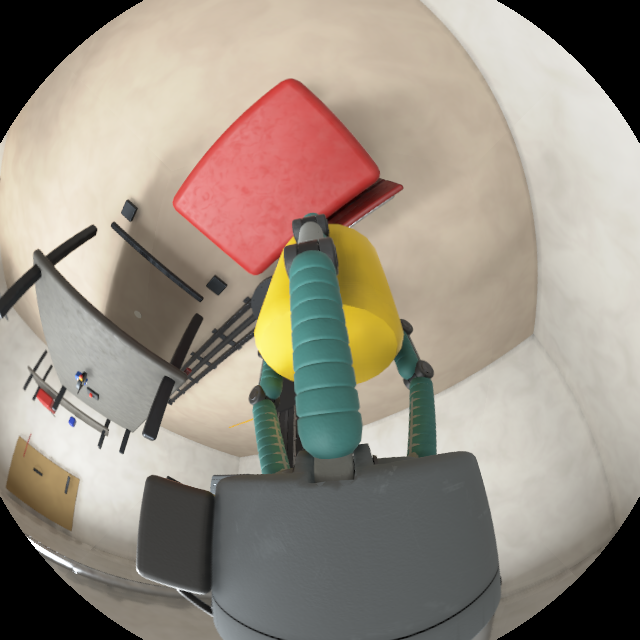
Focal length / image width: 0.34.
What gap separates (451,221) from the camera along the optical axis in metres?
1.162

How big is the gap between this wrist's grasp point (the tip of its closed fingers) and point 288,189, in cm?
50.0

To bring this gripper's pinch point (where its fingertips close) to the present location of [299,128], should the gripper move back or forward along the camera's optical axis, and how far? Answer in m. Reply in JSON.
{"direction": "forward", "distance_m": 0.243}

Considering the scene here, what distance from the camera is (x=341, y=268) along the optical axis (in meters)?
0.111

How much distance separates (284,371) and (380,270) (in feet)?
0.299

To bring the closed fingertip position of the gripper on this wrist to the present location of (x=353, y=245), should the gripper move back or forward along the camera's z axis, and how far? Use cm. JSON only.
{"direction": "back", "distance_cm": 3.8}

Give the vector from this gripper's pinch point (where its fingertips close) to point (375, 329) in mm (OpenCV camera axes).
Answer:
(23, 28, -65)

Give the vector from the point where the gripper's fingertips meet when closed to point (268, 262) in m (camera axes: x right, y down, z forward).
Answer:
(-0.172, -0.163, 0.510)

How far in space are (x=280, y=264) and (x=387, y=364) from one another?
96 mm

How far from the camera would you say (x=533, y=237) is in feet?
3.804

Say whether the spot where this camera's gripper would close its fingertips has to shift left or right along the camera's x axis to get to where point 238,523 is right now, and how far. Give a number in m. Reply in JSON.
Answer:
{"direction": "left", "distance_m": 0.024}

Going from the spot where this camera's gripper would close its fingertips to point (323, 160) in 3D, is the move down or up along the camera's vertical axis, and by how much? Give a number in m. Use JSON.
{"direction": "up", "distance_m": 0.403}

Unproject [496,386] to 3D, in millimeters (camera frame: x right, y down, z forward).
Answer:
(2249, 848, 2083)

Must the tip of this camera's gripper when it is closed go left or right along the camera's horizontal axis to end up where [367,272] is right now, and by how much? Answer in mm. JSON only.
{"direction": "right", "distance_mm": 21}

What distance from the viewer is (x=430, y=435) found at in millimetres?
92

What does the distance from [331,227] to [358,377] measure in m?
0.109

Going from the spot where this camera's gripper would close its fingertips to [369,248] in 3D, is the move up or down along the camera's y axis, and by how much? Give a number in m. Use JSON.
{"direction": "up", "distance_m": 0.028}

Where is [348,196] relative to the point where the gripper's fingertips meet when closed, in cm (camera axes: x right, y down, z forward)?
(7.6, -32.8, 38.2)

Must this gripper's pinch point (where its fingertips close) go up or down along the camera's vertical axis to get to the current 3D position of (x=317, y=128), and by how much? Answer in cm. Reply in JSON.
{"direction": "up", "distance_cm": 47.4}

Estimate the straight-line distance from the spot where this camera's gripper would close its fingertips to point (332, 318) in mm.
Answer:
119
